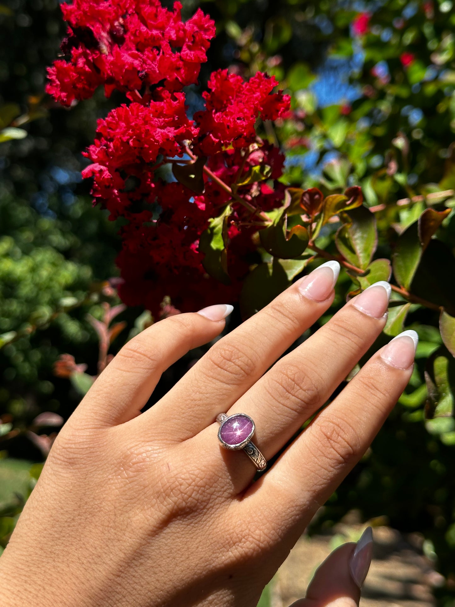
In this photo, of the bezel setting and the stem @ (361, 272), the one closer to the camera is the bezel setting.
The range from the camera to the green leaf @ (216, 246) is 22.3 centimetres.
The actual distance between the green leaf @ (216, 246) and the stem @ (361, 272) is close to 5.6 centimetres.
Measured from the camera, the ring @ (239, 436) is 20.9 centimetres away.
